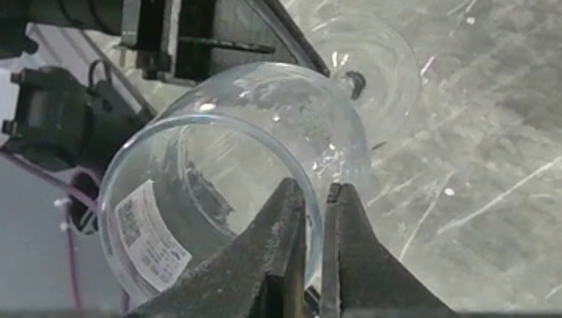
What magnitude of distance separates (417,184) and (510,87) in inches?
4.15

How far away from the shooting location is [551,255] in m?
0.46

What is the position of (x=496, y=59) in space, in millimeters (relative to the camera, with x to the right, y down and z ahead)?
(170, -79, 521)

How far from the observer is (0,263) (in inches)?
33.70

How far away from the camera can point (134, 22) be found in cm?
34.9

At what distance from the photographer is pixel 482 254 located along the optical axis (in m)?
0.49

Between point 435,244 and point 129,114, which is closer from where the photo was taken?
point 435,244

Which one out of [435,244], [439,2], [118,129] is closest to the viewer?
[435,244]

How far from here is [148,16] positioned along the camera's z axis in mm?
353

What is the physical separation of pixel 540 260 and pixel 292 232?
1.316 ft

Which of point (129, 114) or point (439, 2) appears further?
point (129, 114)

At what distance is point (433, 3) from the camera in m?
0.57

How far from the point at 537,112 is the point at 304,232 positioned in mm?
426

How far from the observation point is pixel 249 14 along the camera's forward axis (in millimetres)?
351

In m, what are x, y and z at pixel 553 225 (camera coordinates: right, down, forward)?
(0.191, 0.047, 0.466)

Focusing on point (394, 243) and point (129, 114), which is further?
point (129, 114)

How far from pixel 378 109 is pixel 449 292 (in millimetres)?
165

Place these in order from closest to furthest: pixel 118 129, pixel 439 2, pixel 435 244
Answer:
pixel 435 244, pixel 439 2, pixel 118 129

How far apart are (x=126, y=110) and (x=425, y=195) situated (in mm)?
376

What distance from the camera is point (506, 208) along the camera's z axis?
49.1cm

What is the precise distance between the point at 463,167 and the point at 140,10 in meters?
0.28

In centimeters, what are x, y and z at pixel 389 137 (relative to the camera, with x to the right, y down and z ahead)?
(9.1, -1.8, 56.5)

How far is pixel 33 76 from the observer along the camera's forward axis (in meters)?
0.64
